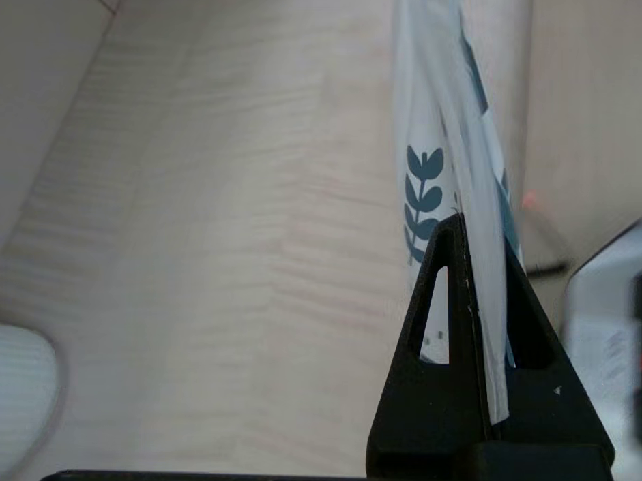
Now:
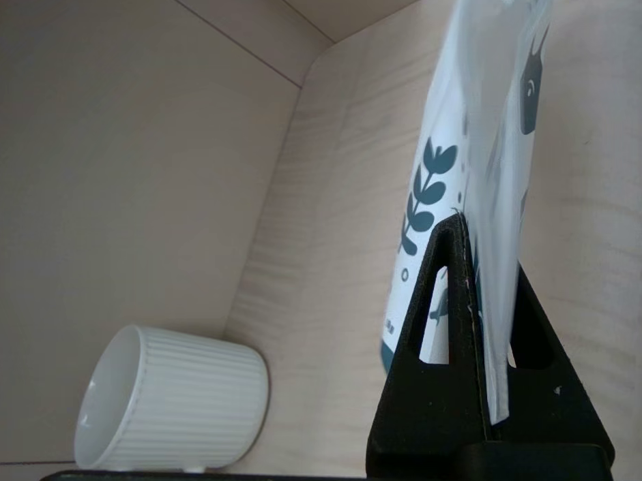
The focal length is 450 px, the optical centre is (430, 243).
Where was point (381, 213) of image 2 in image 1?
[232, 178]
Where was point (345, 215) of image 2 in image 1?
[182, 175]
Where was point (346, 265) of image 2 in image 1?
[183, 233]
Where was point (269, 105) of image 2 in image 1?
[66, 23]
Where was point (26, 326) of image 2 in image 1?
out of view
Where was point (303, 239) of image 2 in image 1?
[119, 198]
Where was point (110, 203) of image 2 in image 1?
out of view
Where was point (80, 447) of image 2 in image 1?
out of view
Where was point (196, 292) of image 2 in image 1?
out of view
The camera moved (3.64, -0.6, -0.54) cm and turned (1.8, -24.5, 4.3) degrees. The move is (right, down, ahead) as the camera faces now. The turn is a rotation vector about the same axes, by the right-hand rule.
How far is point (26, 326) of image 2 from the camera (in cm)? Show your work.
Match in image 1: out of view, so can't triangulate
Estimated depth ~ 32.5 cm
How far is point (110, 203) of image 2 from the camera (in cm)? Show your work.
Match in image 1: out of view, so can't triangulate
Estimated depth ~ 36.5 cm
